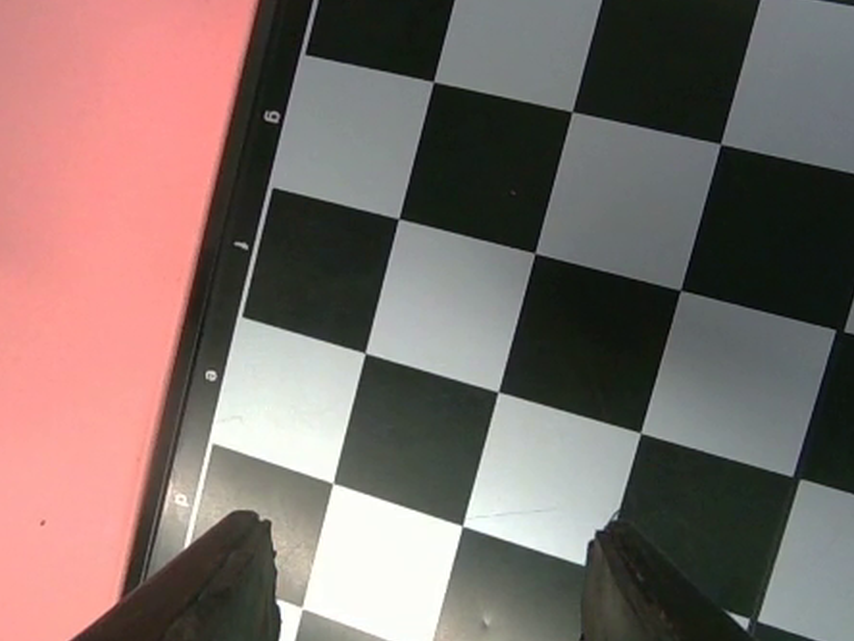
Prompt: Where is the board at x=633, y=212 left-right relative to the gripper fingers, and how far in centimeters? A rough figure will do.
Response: 4 cm right.

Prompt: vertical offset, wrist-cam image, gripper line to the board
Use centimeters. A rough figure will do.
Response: 2 cm up.

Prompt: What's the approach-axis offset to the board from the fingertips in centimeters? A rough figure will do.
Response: ~8 cm.

